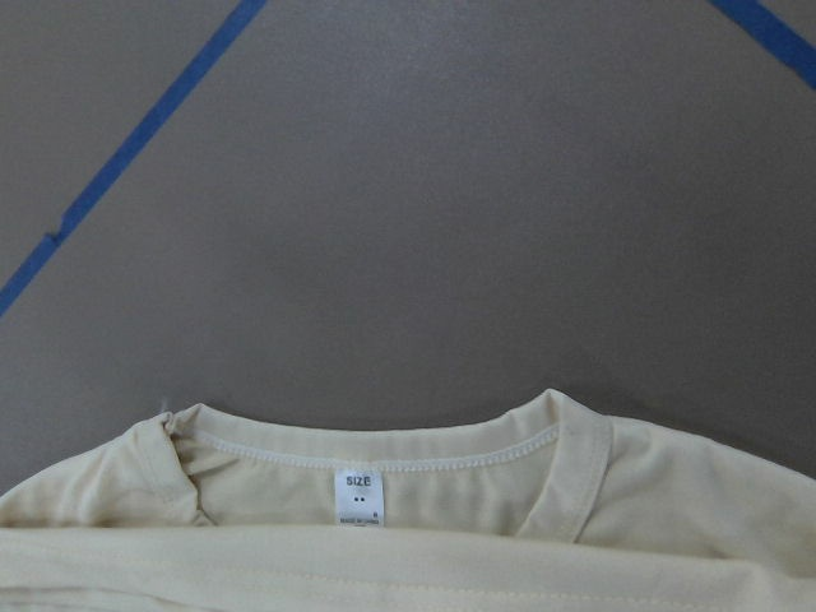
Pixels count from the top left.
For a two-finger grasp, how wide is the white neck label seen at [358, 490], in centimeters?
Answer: 2.0 cm
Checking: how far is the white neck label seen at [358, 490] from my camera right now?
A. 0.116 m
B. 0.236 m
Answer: B
